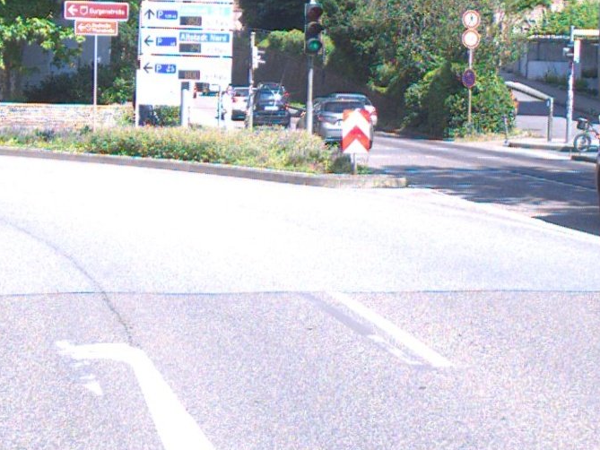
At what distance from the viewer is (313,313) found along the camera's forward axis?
1022 cm

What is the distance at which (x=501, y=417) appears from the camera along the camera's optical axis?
7051 millimetres

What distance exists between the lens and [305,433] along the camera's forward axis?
6639 mm

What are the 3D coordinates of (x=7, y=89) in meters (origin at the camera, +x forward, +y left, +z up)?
(54.62, 11.17, 4.93)

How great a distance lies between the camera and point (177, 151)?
30599 millimetres

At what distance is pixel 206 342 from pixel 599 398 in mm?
2577

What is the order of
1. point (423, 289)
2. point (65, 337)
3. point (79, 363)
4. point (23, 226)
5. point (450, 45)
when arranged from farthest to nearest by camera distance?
point (450, 45) > point (23, 226) > point (423, 289) > point (65, 337) > point (79, 363)

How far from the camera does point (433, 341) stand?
9.15 meters

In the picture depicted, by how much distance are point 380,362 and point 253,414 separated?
1571 millimetres

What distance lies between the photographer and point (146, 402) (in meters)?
7.31

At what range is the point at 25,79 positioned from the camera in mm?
59539

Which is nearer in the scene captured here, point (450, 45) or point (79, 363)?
point (79, 363)

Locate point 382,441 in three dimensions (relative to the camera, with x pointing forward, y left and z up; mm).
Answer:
(6557, -360, -910)

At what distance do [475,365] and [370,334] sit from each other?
3.76 ft

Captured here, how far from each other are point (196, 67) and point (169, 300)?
23094mm

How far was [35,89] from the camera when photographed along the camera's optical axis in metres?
56.2

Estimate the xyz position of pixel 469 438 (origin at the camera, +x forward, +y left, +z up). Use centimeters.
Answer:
(664, -75, -91)

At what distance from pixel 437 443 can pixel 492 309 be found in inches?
160

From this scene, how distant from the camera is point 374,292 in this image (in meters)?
11.3

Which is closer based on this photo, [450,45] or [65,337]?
[65,337]

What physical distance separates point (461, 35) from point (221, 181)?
24391mm

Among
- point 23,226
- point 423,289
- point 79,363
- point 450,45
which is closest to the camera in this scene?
point 79,363
